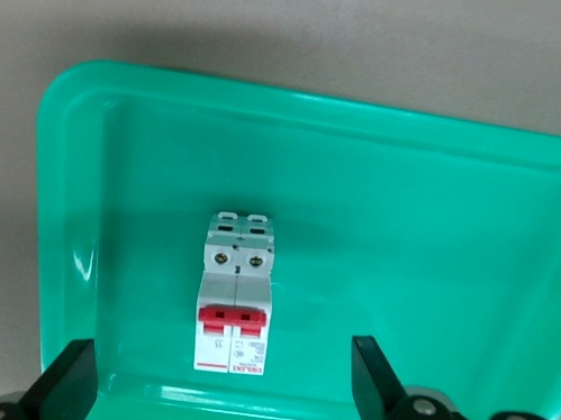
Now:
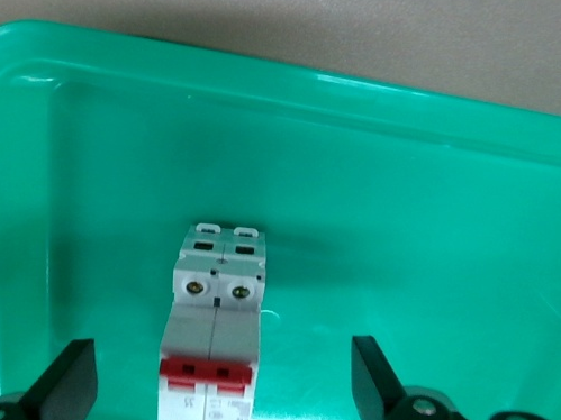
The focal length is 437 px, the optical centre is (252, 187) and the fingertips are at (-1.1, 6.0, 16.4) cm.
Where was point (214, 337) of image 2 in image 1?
[237, 293]
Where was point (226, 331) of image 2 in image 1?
[246, 289]
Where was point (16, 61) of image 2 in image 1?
[87, 90]
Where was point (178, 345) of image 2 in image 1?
[211, 297]
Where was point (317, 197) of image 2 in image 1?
[314, 189]
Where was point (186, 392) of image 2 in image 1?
[216, 335]
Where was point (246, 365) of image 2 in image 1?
[262, 311]
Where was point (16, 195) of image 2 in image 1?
[81, 190]
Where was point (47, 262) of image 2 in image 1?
[100, 242]
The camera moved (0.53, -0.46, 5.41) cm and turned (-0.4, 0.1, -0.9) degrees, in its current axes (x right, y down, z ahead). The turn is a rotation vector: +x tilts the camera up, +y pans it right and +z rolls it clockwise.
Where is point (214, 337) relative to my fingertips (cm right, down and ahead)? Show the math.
Match in image 1: (237, 293)
Lens distortion: small
Without the rotation = (237, 293) rotated by (0.4, -0.1, 0.9) degrees = (235, 290)
Parallax in y = 290 - 337 = -47 px
Pixels from centre = 290 - 187 = 103 px
Depth = (focal length * move down - pixels from centre * move ahead) / parallax = (437 * (-0.46) - 103 * 5.41) / (-47) = (-201.02 - 557.23) / (-47) = -758.25 / (-47) = 16.1 cm
Right of the camera = (x - centre x) * depth / focal length = (214 - 252) * 16.1 / 437 = -1.4 cm
Down from the camera = (y - centre y) * depth / focal length = (337 - 187) * 16.1 / 437 = 5.5 cm
From the fingertips = (right, down, depth) - fingertips = (-1.4, 5.5, 16.1) - (-1.1, 6.0, 16.4) = (-0.3, -0.5, -0.3) cm
Between the fingers? yes
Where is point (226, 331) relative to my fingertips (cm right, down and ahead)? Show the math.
Match in image 1: (246, 289)
Lens distortion: small
Without the rotation = (246, 289) rotated by (0.4, -0.1, 0.9) degrees = (244, 286)
Parallax in y = 286 - 331 = -45 px
Pixels from centre = 286 - 187 = 99 px
Depth = (focal length * move down - pixels from centre * move ahead) / parallax = (437 * (-0.46) - 99 * 5.41) / (-45) = (-201.02 - 535.59) / (-45) = -736.61 / (-45) = 16.4 cm
Right of the camera = (x - centre x) * depth / focal length = (226 - 252) * 16.4 / 437 = -1.0 cm
Down from the camera = (y - centre y) * depth / focal length = (331 - 187) * 16.4 / 437 = 5.4 cm
From the fingertips = (right, down, depth) - fingertips = (-1.0, 5.4, 16.4) - (-1.1, 6.0, 16.4) = (0.1, -0.6, 0.0) cm
Between the fingers? yes
